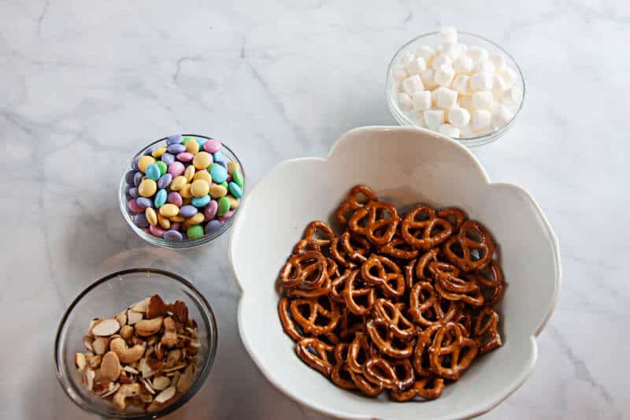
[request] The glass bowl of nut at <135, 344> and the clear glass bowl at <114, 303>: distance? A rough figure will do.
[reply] 5 cm
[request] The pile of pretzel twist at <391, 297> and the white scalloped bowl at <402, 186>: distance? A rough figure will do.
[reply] 9 cm
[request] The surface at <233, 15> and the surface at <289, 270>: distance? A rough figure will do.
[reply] 28 cm
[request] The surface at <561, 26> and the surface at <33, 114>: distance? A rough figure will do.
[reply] 45 cm
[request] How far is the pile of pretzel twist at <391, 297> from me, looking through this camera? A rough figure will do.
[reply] 66 cm
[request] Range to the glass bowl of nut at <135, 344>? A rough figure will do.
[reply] 67 cm
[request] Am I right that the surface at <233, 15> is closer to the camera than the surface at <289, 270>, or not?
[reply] No
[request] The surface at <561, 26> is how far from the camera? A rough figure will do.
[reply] 84 cm
